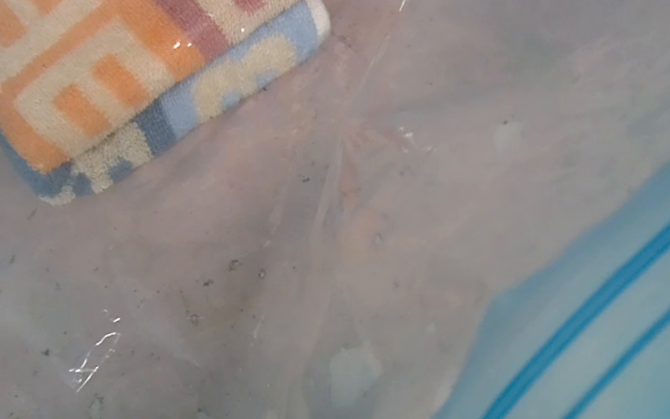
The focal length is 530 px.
From the camera's viewpoint, the closer of the point at 178,96 and the point at 454,335 is the point at 454,335.
The estimated depth of the point at 228,204 from the camera is 0.197 m.
Relative to the camera, the point at 384,153 sits at a depth of 0.198 m.
The camera sees the point at 388,203 at a depth of 0.191 m.
A straight line from the point at 384,153 to the point at 289,208 would be 0.039 m long.
From the point at 409,80 to the point at 388,203 it is 0.046 m.
